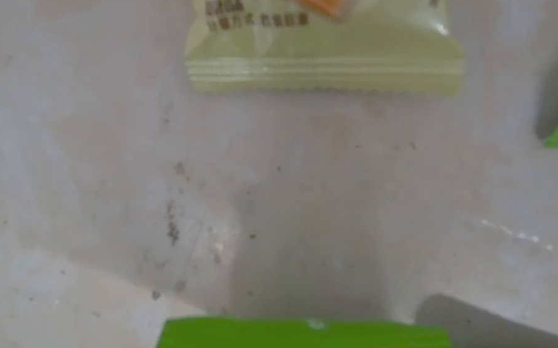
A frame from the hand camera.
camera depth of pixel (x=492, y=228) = 94 mm.
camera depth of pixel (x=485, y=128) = 87 mm.
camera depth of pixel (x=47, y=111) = 98 mm.
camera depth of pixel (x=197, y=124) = 94 mm.
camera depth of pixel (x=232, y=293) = 109 mm.
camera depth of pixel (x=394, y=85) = 80 mm.
